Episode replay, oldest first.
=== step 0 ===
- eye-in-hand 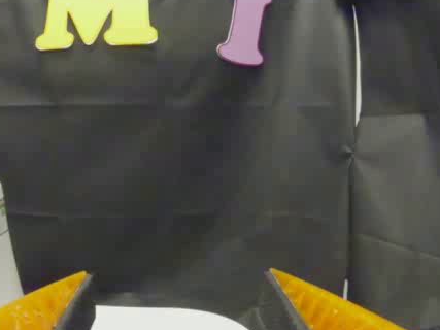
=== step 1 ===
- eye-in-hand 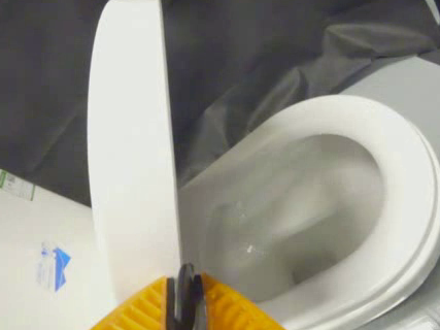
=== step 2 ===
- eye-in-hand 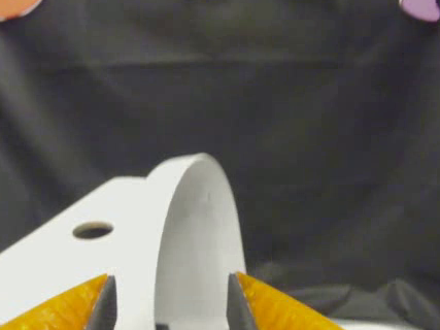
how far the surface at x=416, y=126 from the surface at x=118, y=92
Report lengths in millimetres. 884 mm
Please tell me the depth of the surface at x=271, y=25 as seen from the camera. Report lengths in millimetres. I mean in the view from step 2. 760 mm
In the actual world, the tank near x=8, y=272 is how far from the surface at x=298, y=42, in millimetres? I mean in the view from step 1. 1067 mm
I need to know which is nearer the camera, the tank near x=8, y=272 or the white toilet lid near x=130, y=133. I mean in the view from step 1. the white toilet lid
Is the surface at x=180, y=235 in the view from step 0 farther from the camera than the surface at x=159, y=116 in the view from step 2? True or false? true
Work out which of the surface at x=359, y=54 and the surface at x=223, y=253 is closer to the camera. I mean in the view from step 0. the surface at x=359, y=54
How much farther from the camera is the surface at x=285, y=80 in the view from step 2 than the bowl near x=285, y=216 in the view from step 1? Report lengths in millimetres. 284 mm
